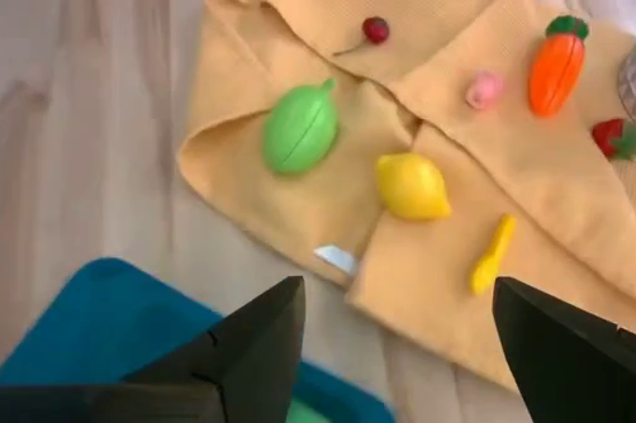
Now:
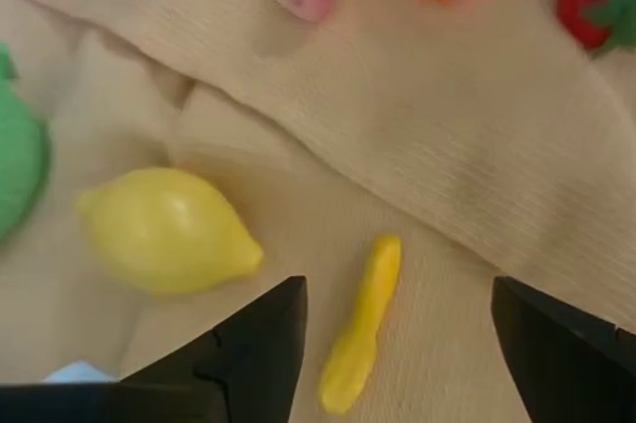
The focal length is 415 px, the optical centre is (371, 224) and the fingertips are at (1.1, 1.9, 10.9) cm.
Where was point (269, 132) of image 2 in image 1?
[460, 152]
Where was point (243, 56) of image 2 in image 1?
[447, 116]
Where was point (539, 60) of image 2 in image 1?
[585, 155]
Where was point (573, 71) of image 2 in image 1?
[600, 164]
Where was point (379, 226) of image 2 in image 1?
[505, 210]
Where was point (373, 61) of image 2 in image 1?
[506, 135]
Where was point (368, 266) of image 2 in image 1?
[500, 226]
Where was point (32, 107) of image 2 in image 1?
[336, 107]
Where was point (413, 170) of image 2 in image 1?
[527, 187]
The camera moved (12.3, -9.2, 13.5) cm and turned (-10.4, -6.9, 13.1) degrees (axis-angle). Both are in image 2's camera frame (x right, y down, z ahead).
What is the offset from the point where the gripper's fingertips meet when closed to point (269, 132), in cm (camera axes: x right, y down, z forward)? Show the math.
Match in image 1: (460, 152)
Lens distortion: small
With the camera's turn undone = (460, 152) rotated by (10.4, 6.9, -13.1) degrees = (490, 41)
Disparity in x = 490 - 269 = 221 px
Pixels from centre = 490 - 371 = 119 px
Depth = (focal length * move right - pixels from centre * move ahead) / disparity = (415 * 12.3 - 119 * 13.5) / 221 = (5104.5 - 1606.5) / 221 = 3498 / 221 = 15.8 cm
Right of the camera = (x - centre x) * depth / focal length = (269 - 371) * 15.8 / 415 = -3.9 cm
Down from the camera = (y - centre y) * depth / focal length = (132 - 224) * 15.8 / 415 = -3.5 cm
From the fingertips = (right, down, depth) - fingertips = (-3.9, -3.5, 15.8) - (1.1, 1.9, 10.9) = (-5.0, -5.4, 4.9) cm
Would closing now pinch that exact spot? no
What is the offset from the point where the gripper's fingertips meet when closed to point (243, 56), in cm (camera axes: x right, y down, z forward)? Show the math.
Match in image 1: (447, 116)
Lens distortion: small
With the camera's turn undone = (447, 116) rotated by (10.4, 6.9, -13.1) degrees = (469, 4)
Disparity in x = 469 - 243 = 226 px
Pixels from centre = 469 - 371 = 98 px
Depth = (focal length * move right - pixels from centre * move ahead) / disparity = (415 * 12.3 - 98 * 13.5) / 226 = (5104.5 - 1323) / 226 = 3781.5 / 226 = 16.7 cm
Right of the camera = (x - centre x) * depth / focal length = (243 - 371) * 16.7 / 415 = -5.2 cm
Down from the camera = (y - centre y) * depth / focal length = (56 - 224) * 16.7 / 415 = -6.8 cm
From the fingertips = (right, down, depth) - fingertips = (-5.2, -6.8, 16.7) - (1.1, 1.9, 10.9) = (-6.3, -8.7, 5.8) cm
Would closing now pinch that exact spot? no
